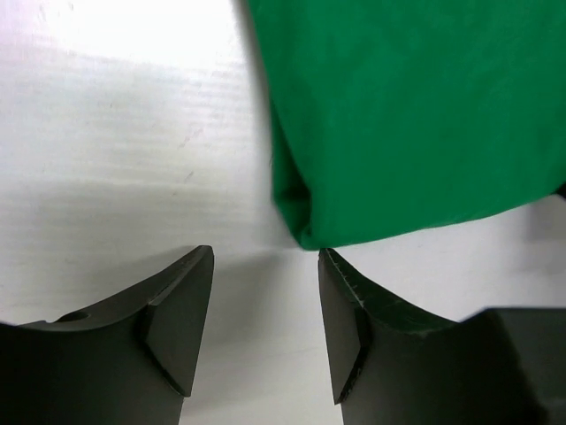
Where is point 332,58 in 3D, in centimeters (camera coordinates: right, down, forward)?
(2.4, -6.9, 15.1)

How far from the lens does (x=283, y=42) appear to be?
0.142 metres

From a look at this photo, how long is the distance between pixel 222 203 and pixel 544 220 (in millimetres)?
245

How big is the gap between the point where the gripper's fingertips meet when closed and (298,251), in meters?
0.038

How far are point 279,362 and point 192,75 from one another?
156 millimetres

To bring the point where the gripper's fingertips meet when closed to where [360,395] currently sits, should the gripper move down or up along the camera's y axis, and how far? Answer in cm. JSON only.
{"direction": "down", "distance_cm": 2.3}

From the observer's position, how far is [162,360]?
0.086 metres

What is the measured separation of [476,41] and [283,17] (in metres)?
0.114

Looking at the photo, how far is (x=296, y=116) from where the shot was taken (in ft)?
0.495

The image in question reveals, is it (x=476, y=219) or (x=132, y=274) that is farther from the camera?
(x=476, y=219)

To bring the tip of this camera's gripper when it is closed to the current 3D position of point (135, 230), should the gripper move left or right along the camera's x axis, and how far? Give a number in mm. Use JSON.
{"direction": "left", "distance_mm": 56}

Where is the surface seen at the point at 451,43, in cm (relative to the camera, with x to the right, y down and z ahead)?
(9.1, -8.9, 17.8)

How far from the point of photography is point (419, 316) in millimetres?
75

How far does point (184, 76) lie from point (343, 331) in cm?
11.5

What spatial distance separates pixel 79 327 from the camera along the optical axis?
0.063 m

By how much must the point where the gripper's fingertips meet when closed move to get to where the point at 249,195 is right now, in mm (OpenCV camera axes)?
(-7, -26, 16)

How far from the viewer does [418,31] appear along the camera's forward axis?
0.554ft

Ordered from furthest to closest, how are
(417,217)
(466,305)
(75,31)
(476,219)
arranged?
(466,305)
(476,219)
(417,217)
(75,31)

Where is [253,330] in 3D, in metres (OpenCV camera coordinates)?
(-0.012, 0.061, 0.186)

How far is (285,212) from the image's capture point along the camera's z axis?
16.8cm

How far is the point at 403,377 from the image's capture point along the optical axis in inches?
2.18

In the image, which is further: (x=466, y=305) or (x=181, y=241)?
(x=466, y=305)

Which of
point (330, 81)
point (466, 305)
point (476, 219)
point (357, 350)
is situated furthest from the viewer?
point (466, 305)

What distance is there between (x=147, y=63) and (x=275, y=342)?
0.495 ft

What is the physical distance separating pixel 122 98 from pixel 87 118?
1.5 centimetres

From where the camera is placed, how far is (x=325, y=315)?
4.75 inches

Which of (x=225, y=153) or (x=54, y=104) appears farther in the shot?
(x=225, y=153)
